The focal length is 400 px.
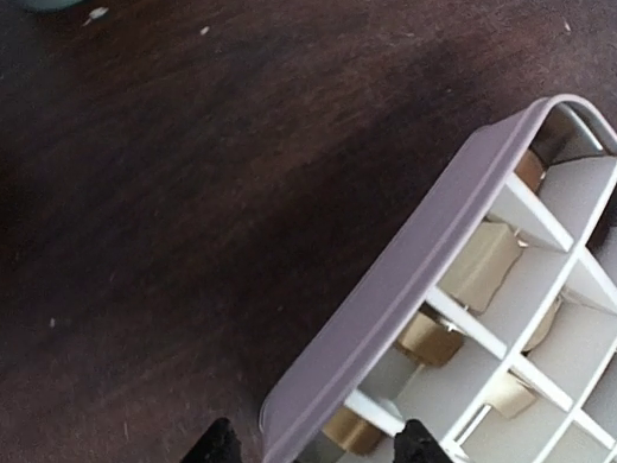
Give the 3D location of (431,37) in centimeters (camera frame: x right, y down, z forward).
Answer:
(5.8, -9.2, 16.8)

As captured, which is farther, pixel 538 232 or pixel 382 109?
pixel 382 109

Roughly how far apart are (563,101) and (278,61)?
11.6 cm

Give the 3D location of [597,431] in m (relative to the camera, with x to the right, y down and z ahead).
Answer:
(0.123, 0.085, 0.125)

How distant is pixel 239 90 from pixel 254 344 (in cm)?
10.5

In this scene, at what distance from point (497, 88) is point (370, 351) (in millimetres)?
142

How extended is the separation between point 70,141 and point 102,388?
4.27 inches

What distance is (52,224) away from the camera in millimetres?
149

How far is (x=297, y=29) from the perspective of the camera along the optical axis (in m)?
0.161

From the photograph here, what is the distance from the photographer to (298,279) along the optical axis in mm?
161

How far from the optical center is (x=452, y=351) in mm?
142

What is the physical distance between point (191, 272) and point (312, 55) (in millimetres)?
105

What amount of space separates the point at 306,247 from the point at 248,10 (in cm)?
10.8

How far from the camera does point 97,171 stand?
0.151 metres

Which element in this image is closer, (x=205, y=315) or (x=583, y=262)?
(x=583, y=262)

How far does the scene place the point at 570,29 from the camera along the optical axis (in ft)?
0.588

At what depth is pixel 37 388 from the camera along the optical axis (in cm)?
14.7

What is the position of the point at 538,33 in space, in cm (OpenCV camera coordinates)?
(12.6, -10.9, 17.6)

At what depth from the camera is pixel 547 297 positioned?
0.121m

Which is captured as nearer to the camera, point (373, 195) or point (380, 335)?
point (380, 335)

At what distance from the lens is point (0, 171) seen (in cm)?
14.5
